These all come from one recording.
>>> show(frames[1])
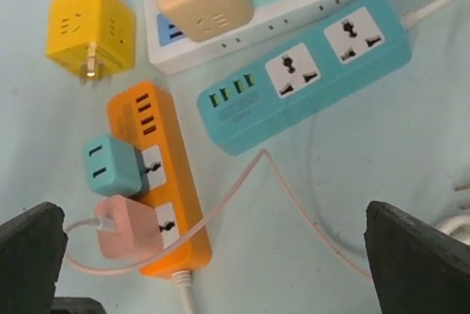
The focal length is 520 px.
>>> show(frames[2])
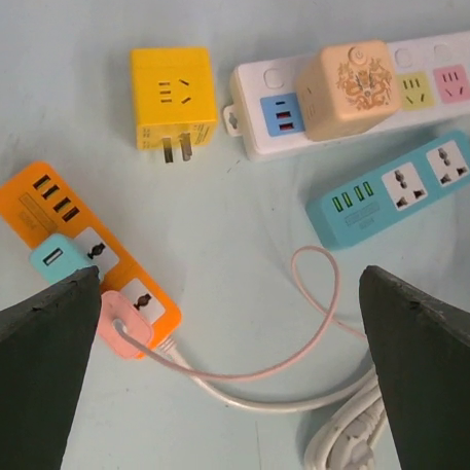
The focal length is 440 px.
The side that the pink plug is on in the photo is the left.
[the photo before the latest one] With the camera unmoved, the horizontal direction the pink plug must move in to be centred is right.
